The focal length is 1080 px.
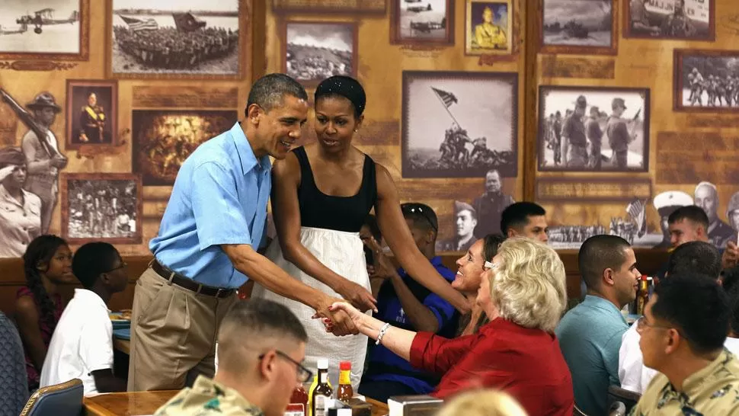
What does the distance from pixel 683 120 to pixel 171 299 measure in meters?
4.76

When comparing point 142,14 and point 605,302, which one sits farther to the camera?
point 142,14

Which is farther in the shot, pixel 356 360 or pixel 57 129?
pixel 57 129

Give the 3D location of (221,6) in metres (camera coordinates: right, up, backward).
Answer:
(-0.92, 1.25, -6.65)

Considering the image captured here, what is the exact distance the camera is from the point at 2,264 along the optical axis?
630 centimetres

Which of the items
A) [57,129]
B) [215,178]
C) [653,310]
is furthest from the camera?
[57,129]

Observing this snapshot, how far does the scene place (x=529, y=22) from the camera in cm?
720

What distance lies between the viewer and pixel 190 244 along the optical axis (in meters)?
3.88

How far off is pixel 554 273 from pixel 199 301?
1298mm

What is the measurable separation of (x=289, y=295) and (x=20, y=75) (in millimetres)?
3348

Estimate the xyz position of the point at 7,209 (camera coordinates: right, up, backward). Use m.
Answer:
(-2.13, -0.01, -6.34)

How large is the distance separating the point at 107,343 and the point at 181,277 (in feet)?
3.18

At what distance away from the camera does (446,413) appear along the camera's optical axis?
1645mm

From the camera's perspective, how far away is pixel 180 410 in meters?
2.24

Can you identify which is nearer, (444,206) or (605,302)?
(605,302)

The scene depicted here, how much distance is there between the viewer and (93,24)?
646cm

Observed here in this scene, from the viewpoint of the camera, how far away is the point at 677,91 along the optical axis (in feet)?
24.7

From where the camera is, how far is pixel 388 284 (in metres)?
5.10

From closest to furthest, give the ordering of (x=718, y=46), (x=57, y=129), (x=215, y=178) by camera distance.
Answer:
(x=215, y=178)
(x=57, y=129)
(x=718, y=46)

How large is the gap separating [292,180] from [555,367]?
4.21 ft

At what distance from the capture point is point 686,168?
7551 mm

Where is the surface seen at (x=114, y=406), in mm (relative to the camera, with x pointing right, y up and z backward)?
(-817, -636, -3447)

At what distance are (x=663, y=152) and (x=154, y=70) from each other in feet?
11.6
